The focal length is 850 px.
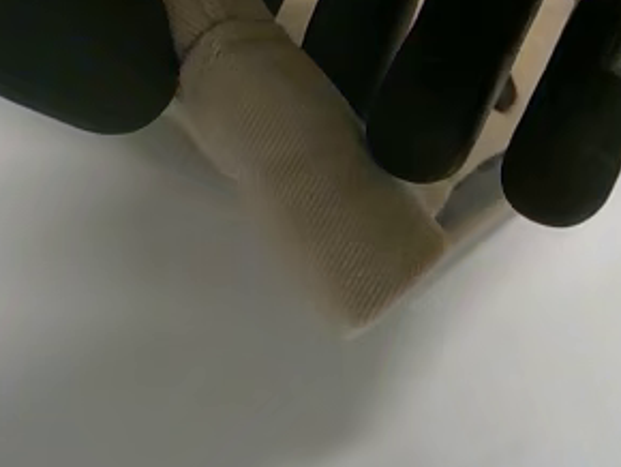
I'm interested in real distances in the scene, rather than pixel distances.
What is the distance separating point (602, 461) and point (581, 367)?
2.4cm

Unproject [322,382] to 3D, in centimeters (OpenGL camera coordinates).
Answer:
(0.2, -3.1, -17.8)

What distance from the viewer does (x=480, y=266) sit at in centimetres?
21.9

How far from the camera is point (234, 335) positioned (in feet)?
0.568

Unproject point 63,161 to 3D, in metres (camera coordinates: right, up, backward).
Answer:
(-0.051, 0.015, -0.174)

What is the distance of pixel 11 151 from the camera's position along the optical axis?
17.0 cm

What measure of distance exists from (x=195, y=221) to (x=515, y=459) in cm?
8.9

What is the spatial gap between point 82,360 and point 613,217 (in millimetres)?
173

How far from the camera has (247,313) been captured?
17.7 centimetres

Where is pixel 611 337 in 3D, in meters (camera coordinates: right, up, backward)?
(0.082, -0.028, -0.231)

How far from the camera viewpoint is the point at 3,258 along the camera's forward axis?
0.520 ft

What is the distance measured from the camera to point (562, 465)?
0.199 meters

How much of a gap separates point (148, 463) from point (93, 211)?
5.2 cm

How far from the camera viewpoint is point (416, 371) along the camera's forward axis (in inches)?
7.54

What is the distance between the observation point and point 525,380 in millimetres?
207

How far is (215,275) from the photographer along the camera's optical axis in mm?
178

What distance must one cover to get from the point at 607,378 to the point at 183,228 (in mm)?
119
